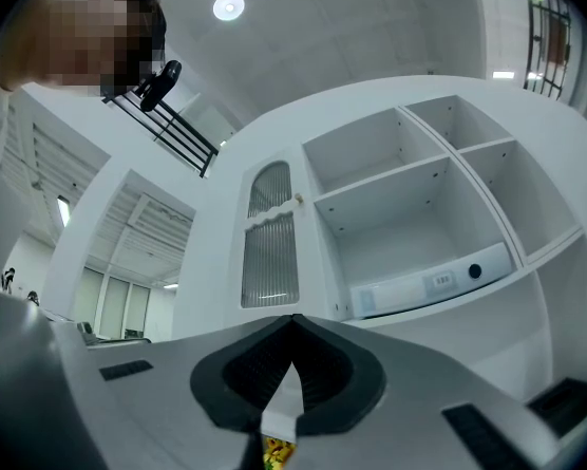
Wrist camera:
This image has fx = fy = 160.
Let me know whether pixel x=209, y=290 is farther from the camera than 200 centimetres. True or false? False
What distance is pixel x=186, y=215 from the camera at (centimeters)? 157.0
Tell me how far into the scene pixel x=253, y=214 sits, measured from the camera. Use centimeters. 53.0
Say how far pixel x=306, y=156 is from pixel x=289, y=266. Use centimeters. 45.4
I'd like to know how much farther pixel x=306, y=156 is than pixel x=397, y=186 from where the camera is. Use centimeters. 21.7
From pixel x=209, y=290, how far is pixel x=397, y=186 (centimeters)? 107.9
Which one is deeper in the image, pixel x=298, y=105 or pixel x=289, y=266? pixel x=298, y=105
